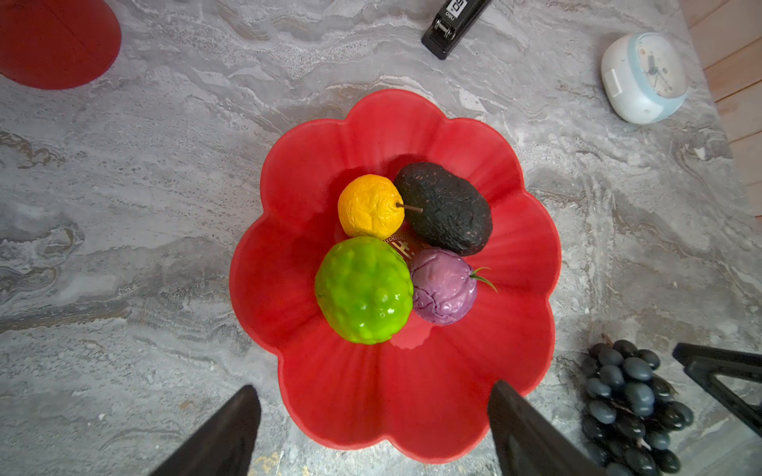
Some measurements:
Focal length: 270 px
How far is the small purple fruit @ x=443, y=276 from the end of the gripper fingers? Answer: Approximately 11.8cm.
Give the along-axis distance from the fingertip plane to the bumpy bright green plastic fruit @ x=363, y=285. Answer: 7.6cm.
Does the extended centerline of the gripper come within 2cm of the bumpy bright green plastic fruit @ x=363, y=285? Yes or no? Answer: Yes.
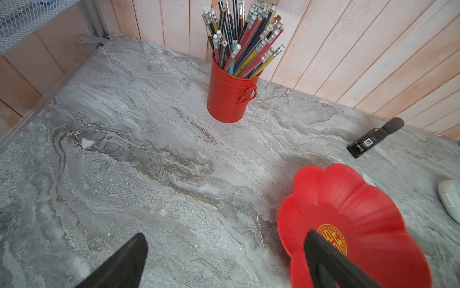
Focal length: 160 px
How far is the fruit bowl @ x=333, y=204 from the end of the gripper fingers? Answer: Approximately 31.9cm.
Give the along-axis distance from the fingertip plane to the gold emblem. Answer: 13.7cm.
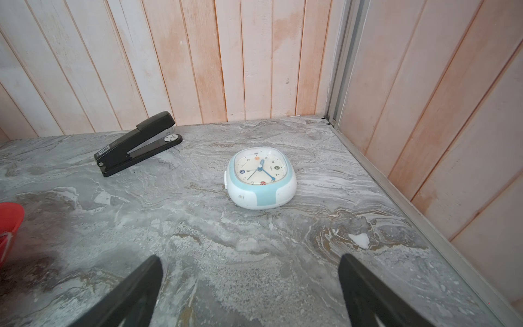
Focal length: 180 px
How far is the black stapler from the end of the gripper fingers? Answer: Approximately 32.5cm.
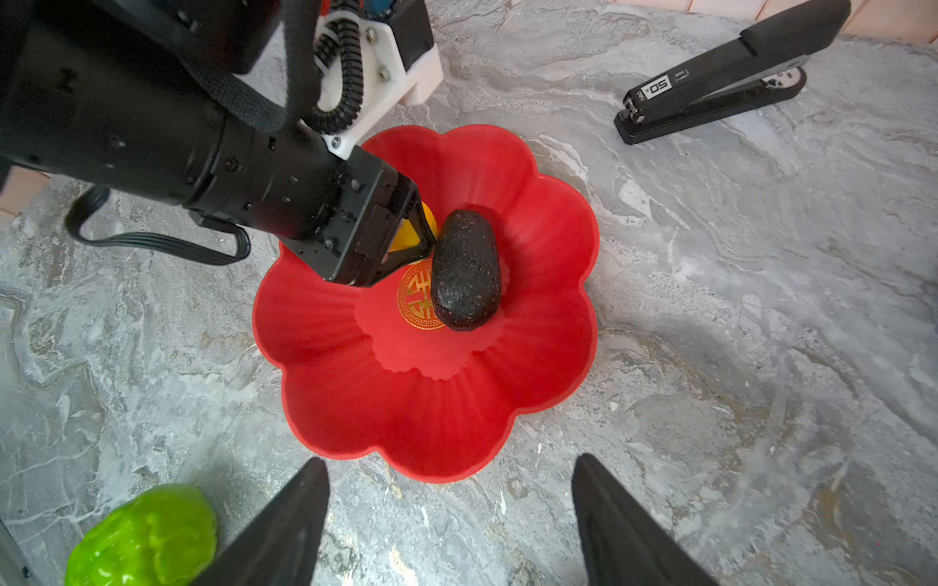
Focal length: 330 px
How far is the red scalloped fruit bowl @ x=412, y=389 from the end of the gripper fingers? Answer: Approximately 15.9cm.
